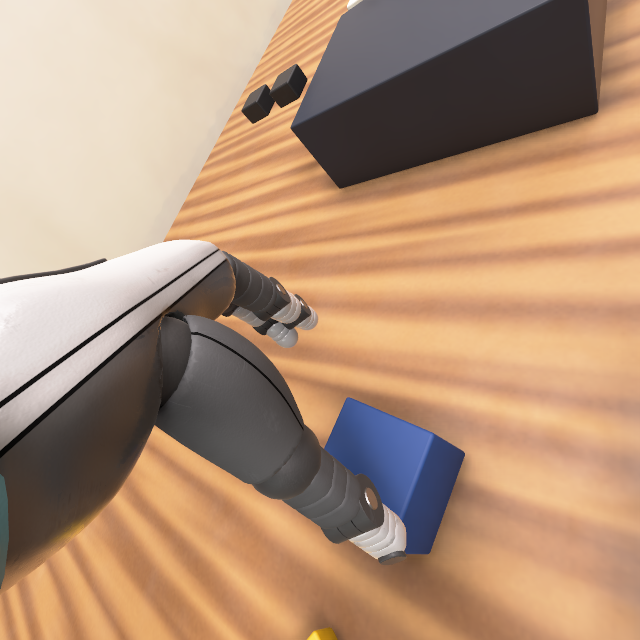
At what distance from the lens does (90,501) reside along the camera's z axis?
2.33 inches

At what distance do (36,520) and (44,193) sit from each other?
753mm

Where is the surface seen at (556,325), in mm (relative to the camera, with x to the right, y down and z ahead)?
(141, 3, 215)

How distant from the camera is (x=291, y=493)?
99 mm

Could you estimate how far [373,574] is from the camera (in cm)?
21.4

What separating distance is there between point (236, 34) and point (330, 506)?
1.12m

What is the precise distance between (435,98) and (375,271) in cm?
14.4

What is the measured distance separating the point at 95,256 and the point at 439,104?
0.65m

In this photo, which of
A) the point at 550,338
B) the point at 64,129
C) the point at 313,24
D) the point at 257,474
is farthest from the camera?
the point at 313,24

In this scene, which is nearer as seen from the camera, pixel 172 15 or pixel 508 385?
pixel 508 385

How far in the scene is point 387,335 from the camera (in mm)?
286

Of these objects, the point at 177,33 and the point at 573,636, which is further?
the point at 177,33

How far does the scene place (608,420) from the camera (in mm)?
181

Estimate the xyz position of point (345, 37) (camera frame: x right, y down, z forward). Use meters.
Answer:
(0.027, -0.296, 0.379)

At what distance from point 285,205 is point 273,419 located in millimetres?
432

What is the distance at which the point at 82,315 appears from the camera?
6.4 cm

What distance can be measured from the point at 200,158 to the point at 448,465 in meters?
0.85

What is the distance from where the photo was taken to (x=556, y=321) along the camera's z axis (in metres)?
0.22

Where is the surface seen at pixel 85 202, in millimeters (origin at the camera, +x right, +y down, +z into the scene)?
(-430, -216, 664)

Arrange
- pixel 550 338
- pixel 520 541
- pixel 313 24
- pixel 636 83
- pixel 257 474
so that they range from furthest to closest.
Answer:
pixel 313 24 > pixel 636 83 > pixel 550 338 > pixel 520 541 > pixel 257 474

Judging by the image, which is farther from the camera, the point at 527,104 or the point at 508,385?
the point at 527,104

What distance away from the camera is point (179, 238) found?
0.67 m

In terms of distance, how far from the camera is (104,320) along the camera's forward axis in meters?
0.07
